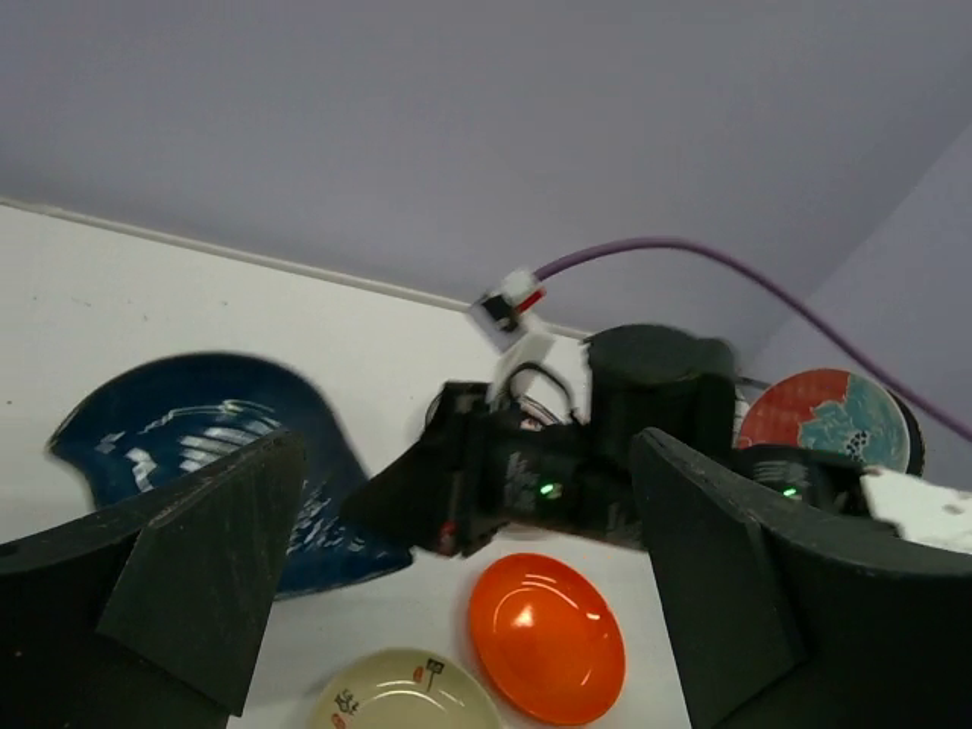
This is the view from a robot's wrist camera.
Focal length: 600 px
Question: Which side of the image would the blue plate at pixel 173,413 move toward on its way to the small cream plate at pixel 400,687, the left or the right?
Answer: right

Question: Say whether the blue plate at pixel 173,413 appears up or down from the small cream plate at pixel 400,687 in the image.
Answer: up

